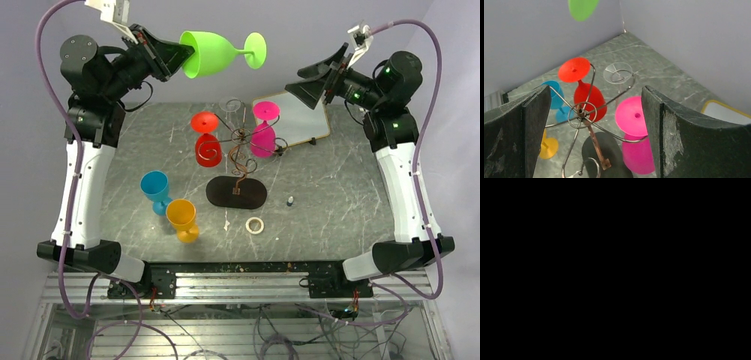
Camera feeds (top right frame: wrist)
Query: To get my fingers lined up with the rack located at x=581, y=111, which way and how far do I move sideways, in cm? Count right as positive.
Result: -4
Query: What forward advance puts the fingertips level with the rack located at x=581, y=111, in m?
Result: 0.07
